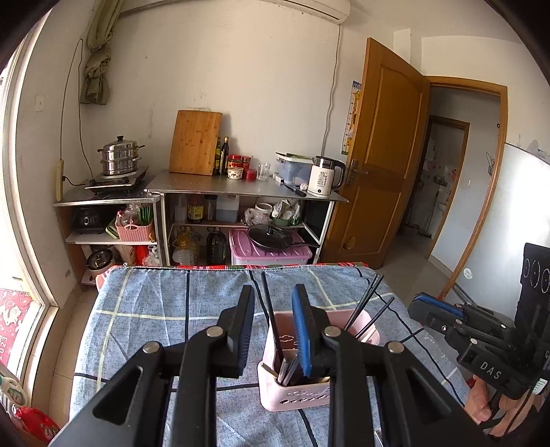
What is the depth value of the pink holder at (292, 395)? 21.5 cm.
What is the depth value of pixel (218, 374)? 6.7 cm.
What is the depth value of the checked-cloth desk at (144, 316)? 34.8 cm.
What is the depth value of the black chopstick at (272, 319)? 21.8 cm.
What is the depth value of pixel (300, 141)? 148.4 cm.
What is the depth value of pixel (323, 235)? 139.1 cm.
